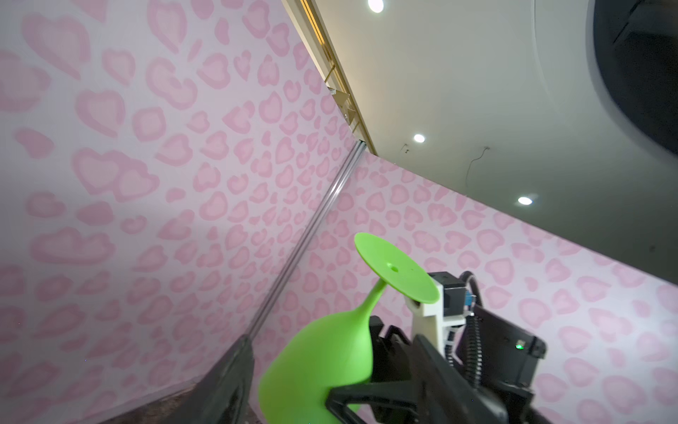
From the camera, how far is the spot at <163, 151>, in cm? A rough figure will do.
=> Somewhere near 44cm.
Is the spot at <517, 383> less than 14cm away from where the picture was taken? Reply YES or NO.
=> NO
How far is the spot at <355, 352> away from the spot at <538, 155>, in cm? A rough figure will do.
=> Estimated: 257cm.
